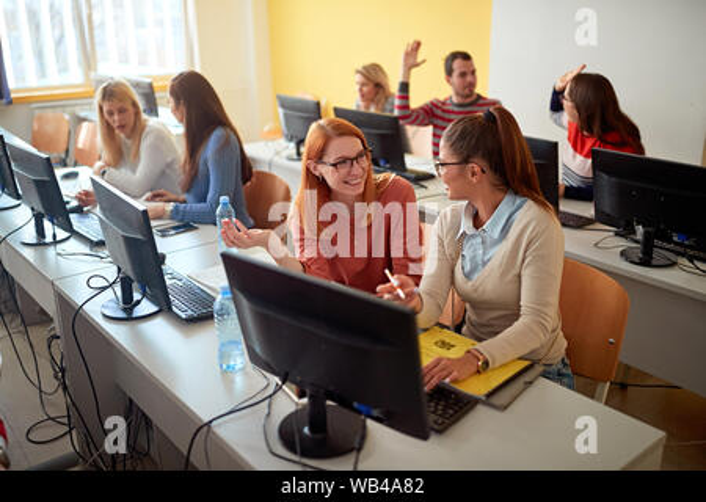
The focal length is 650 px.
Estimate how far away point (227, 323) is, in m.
1.676
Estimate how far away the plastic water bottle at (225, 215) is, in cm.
247.5
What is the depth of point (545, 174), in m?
2.531
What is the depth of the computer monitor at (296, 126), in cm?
394.8
